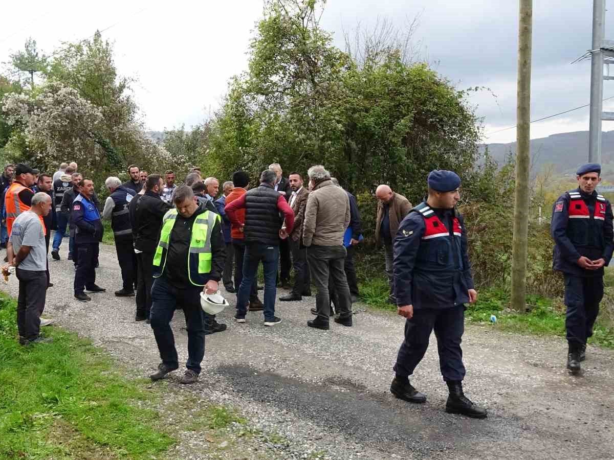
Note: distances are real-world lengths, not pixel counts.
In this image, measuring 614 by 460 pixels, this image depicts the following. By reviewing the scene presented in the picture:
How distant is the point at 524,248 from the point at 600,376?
9.27 ft

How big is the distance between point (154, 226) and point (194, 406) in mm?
2952

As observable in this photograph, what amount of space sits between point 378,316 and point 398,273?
382 centimetres

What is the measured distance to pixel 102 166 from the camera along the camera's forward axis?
22137mm

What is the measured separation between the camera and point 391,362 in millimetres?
6328

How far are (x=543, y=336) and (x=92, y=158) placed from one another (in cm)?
1850

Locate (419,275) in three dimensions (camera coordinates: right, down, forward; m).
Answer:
(0.93, 0.37, 4.90)

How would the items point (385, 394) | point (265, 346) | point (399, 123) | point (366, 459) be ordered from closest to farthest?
point (366, 459) → point (385, 394) → point (265, 346) → point (399, 123)

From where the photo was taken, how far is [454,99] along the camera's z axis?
1252 cm

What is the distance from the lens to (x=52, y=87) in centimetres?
2198

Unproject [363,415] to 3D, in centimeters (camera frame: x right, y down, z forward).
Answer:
(46, 151, 485)

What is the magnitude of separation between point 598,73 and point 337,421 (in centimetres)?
607

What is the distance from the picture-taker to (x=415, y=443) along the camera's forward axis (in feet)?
14.2

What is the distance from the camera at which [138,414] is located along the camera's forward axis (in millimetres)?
4741

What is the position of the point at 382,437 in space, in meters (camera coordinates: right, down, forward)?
(0.56, 1.55, 4.44)

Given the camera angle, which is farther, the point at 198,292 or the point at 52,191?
the point at 52,191

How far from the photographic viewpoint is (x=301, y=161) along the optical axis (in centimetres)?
1285

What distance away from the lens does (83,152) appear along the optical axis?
21776mm

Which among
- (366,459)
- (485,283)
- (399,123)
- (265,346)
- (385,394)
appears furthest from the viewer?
(399,123)

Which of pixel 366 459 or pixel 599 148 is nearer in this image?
pixel 366 459

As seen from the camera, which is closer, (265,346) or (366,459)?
(366,459)

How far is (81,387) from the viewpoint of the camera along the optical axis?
17.3 ft

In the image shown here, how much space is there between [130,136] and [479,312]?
17.7m
